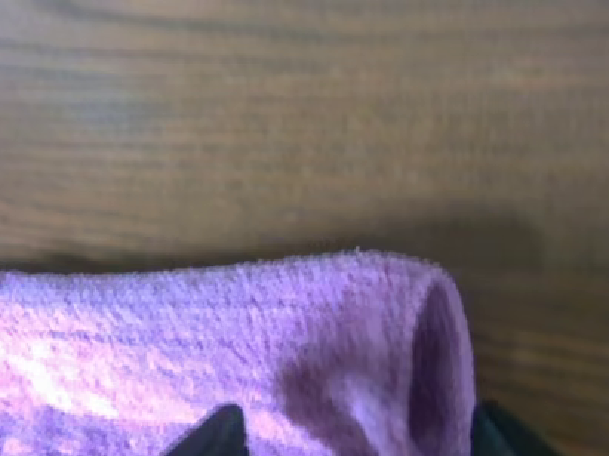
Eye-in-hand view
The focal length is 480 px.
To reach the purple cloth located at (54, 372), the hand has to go left.
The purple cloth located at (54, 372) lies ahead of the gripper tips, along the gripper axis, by 4 cm.
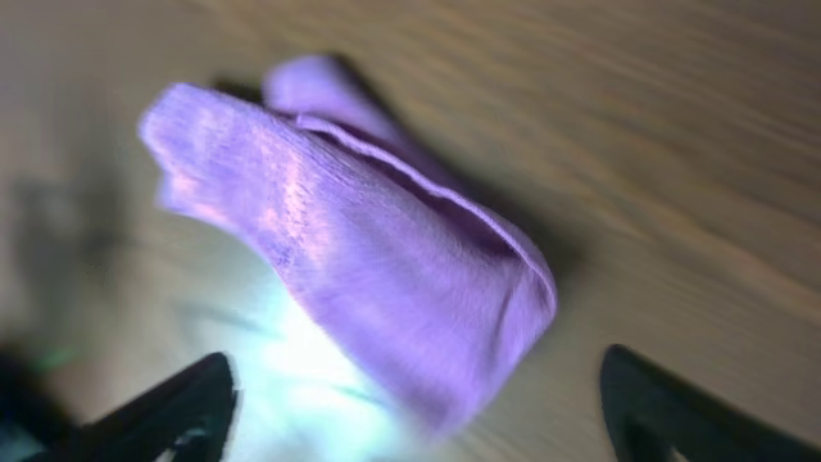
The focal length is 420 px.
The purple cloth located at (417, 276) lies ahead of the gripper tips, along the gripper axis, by 15 cm.
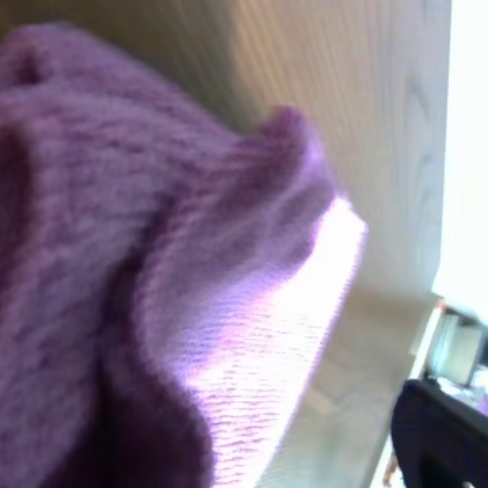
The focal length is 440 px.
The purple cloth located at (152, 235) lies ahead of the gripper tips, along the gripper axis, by 2 cm.
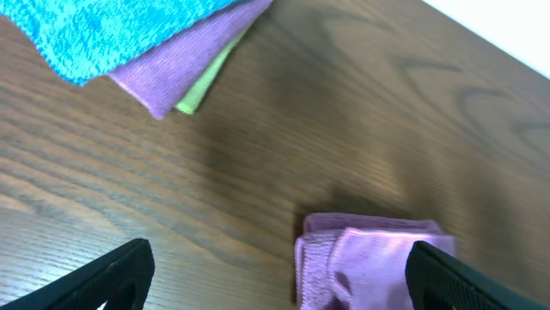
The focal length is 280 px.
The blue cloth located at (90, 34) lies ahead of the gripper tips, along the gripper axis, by 9 cm.
